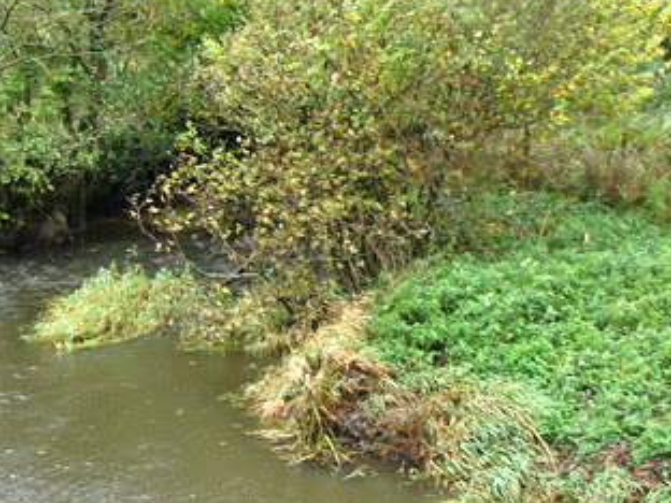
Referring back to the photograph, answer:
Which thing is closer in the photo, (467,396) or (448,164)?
(467,396)

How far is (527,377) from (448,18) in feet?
13.6

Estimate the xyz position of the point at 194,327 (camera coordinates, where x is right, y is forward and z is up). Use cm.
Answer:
(-185, 1207, -100)

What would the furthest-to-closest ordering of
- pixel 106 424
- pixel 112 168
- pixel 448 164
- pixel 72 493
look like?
pixel 112 168 > pixel 448 164 > pixel 106 424 > pixel 72 493

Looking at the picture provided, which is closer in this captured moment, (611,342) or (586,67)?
(611,342)

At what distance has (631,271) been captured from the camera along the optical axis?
10.4 metres

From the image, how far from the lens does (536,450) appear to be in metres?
8.06

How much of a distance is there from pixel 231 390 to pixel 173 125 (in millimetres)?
9548

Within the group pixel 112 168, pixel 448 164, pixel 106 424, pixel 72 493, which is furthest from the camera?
pixel 112 168

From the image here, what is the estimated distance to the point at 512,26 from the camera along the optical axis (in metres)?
10.7

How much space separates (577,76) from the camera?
1175 centimetres

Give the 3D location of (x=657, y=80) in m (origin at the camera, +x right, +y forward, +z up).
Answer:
(6.14, 18.51, 3.26)

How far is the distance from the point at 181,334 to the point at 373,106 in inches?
159

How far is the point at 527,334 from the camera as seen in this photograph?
923 centimetres

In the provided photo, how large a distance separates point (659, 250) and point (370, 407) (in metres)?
4.50

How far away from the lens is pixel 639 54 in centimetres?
1305

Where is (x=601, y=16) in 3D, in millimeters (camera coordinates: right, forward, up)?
(3284, 11981, 2919)

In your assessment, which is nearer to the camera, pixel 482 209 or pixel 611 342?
pixel 611 342

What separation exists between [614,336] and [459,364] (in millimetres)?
1472

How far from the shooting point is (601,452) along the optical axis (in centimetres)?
776

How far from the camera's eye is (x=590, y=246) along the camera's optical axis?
11.7 metres

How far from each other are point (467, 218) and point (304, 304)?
87.8 inches

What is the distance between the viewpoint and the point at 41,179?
16.9m
